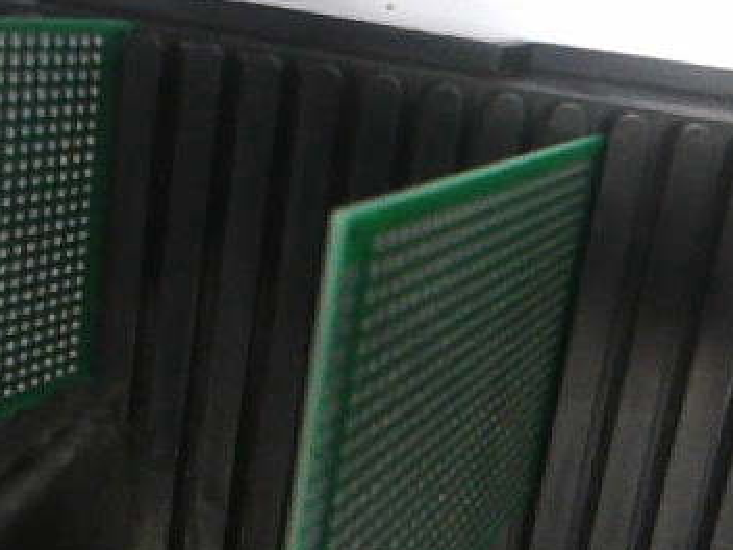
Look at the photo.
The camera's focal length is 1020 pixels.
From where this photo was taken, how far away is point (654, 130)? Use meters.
Point (654, 130) sits about 0.153 m away.
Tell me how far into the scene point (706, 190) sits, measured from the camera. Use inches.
It's about 6.0 in away.
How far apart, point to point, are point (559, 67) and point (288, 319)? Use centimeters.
It comes to 6.7 cm.
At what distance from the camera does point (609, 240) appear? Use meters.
Somewhere near 0.155 m.
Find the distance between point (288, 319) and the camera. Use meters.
It's 0.167 m away.
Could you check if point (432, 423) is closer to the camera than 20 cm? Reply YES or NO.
YES
